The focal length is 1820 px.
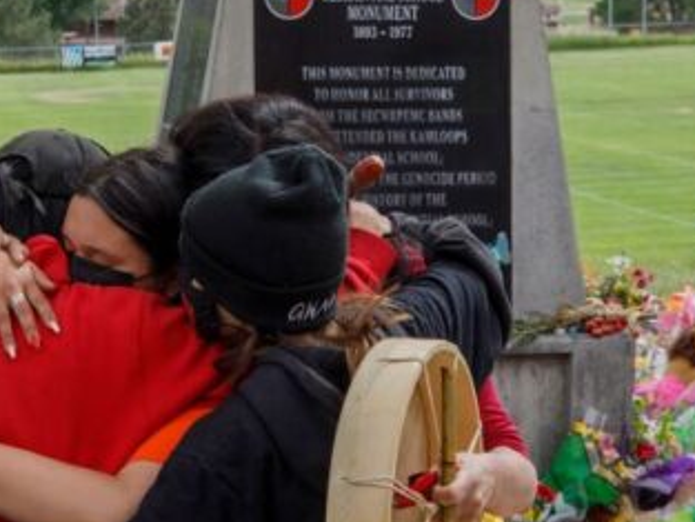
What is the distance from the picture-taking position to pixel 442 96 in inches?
270

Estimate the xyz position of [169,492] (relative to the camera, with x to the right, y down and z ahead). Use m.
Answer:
(-0.24, 0.32, 2.48)

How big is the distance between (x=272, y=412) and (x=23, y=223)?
82 cm

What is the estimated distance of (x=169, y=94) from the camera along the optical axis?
7.05 metres

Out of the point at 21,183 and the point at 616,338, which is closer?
the point at 21,183

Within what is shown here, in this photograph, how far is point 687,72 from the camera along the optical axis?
164ft

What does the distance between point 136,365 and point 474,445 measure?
0.57 metres

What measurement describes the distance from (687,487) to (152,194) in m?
4.65

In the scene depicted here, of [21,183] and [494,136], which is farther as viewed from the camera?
[494,136]

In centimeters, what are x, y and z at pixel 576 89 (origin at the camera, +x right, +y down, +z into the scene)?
(548, -410, 4415)

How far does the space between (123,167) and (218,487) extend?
597mm

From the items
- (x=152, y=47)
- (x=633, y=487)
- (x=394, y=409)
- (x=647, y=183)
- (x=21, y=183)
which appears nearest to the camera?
(x=394, y=409)

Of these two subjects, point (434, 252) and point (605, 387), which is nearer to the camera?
point (434, 252)

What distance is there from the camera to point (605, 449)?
273 inches

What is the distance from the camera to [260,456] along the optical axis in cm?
252

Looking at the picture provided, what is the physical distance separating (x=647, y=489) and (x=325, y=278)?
457 cm

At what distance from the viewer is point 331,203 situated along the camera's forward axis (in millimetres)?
2548

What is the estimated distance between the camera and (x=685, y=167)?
27.5 meters

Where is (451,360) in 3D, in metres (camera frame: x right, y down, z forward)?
(0.15, 0.15, 2.66)

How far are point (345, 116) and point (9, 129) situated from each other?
1203 inches

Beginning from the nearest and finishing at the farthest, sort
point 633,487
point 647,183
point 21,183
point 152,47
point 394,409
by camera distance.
point 394,409 → point 21,183 → point 633,487 → point 647,183 → point 152,47

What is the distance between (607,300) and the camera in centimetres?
737

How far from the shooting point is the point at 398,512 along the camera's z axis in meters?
2.55
